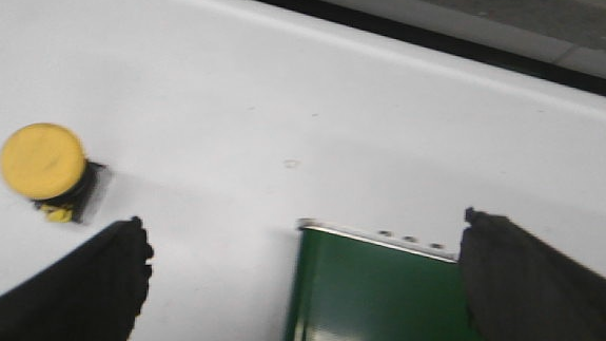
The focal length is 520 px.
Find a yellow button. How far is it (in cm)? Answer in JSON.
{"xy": [42, 159], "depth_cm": 24.8}
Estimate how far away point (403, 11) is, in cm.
37.5
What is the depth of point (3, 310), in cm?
7.4
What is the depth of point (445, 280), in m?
0.27
